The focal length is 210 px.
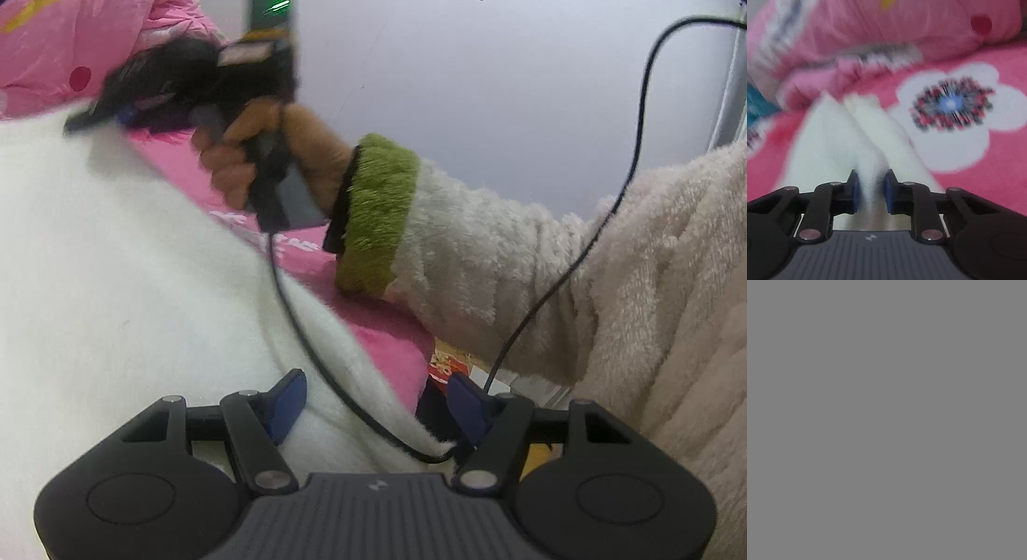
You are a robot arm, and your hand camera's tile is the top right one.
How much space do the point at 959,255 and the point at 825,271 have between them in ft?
0.12

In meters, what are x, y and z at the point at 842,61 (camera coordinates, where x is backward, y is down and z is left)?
(-0.471, -0.190, 0.107)

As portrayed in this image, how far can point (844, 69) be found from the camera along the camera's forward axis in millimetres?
465

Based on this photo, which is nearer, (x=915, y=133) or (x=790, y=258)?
(x=790, y=258)

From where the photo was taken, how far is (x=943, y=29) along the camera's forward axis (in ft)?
1.27

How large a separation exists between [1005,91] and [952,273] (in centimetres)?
32.1

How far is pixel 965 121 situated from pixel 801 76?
42.1 cm

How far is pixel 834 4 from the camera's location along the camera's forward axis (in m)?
0.40

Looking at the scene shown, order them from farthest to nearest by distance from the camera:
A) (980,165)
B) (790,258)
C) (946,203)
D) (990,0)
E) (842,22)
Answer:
(842,22) > (990,0) > (980,165) > (946,203) > (790,258)

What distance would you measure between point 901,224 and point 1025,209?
0.398ft

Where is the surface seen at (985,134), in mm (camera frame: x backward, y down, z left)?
(-249, -6, -128)

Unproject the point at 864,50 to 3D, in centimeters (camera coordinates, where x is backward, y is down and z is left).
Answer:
(-47.4, -21.9, 5.4)

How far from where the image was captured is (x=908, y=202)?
0.306ft

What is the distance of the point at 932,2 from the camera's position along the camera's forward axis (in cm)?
34.8

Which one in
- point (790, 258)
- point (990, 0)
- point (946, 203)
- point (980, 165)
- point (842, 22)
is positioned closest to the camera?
point (790, 258)

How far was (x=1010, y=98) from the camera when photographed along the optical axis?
0.28 metres

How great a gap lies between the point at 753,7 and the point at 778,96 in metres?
1.53

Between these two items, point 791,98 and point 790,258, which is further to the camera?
point 791,98

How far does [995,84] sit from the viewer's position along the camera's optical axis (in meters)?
0.31

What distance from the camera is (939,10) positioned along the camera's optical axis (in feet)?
1.17

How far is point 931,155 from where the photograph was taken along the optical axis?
0.26m

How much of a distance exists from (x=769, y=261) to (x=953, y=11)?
1.502 feet

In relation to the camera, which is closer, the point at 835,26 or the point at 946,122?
the point at 946,122
